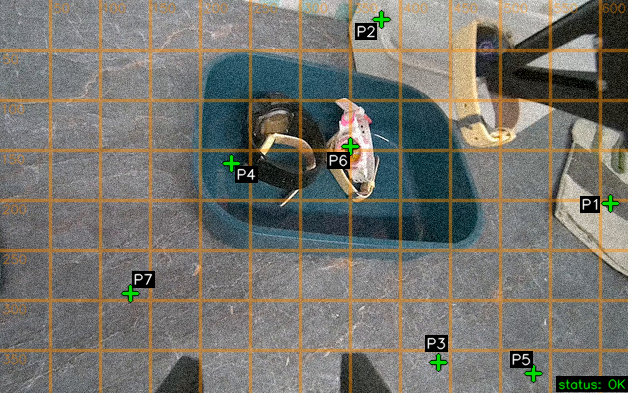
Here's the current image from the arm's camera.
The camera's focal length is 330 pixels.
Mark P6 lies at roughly 0.319 m from the camera.
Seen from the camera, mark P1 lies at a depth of 0.512 m.
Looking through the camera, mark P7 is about 0.225 m away.
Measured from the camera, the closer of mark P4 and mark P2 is mark P4.
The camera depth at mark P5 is 0.336 m.
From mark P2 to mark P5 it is 0.361 m.
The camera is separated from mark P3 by 0.302 m.
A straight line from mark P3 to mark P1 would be 0.380 m long.
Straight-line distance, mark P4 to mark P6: 0.112 m.
